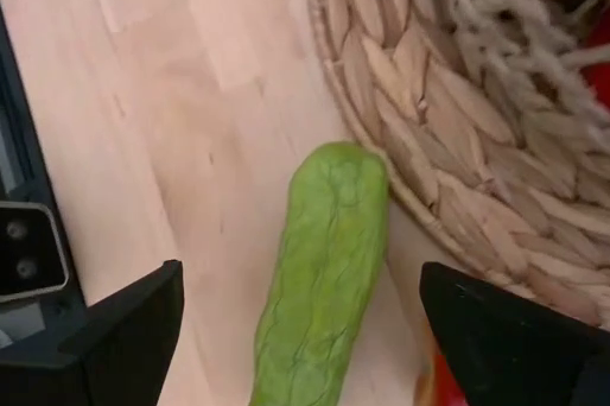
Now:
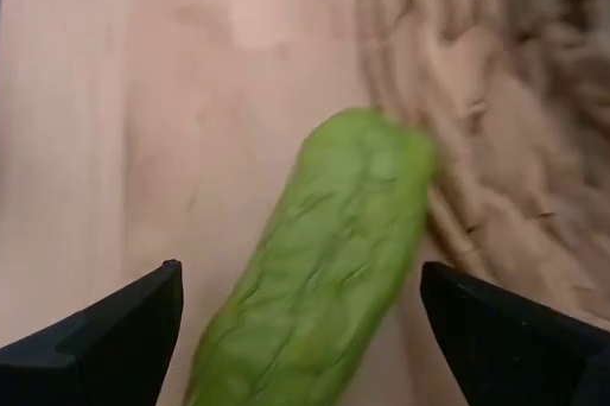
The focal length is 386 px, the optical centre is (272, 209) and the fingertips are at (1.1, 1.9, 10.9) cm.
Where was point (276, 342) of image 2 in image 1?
[303, 328]
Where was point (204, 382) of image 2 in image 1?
[264, 361]
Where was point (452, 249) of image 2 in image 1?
[421, 222]
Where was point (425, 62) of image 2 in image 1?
[373, 72]
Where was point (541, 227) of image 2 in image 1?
[482, 192]
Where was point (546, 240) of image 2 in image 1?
[487, 202]
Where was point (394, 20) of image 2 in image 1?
[341, 40]
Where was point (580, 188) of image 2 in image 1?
[511, 152]
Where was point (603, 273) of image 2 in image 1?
[534, 216]
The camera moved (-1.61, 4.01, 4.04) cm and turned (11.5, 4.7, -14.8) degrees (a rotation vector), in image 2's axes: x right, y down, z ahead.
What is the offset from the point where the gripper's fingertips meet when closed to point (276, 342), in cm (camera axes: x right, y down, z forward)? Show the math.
In image 1: (303, 328)
Lens distortion: small
Without the rotation = (303, 328) rotated by (-11.5, -4.7, 14.8) degrees = (228, 419)
Disparity in y = 419 - 342 = 77 px
Pixels from centre = 419 - 209 = 210 px
Depth = (focal length * move down - pixels from centre * move ahead) / disparity = (386 * 4.01 - 210 * 4.04) / 77 = (1547.86 - 848.4) / 77 = 699.46 / 77 = 9.1 cm
Right of the camera = (x - centre x) * depth / focal length = (276 - 272) * 9.1 / 386 = 0.1 cm
Down from the camera = (y - centre y) * depth / focal length = (342 - 209) * 9.1 / 386 = 3.1 cm
Offset = (right, down, depth) - fingertips = (0.1, 3.1, 9.1) - (1.1, 1.9, 10.9) = (-1.0, 1.2, -1.8) cm
Is that point where the fingertips would close? yes
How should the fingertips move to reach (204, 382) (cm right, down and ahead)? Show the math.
In image 1: (264, 361)
Lens distortion: small
Without the rotation = (264, 361) rotated by (-11.5, -4.7, 14.8) degrees = (176, 448)
Disparity in y = 448 - 382 = 66 px
Pixels from centre = 448 - 209 = 239 px
Depth = (focal length * move down - pixels from centre * move ahead) / disparity = (386 * 4.01 - 239 * 4.04) / 66 = (1547.86 - 965.56) / 66 = 582.3 / 66 = 8.8 cm
Right of the camera = (x - centre x) * depth / focal length = (204 - 272) * 8.8 / 386 = -1.6 cm
Down from the camera = (y - centre y) * depth / focal length = (382 - 209) * 8.8 / 386 = 3.9 cm
Offset = (right, down, depth) - fingertips = (-1.6, 3.9, 8.8) - (1.1, 1.9, 10.9) = (-2.7, 2.0, -2.1) cm
Is that point where the fingertips would close? maybe
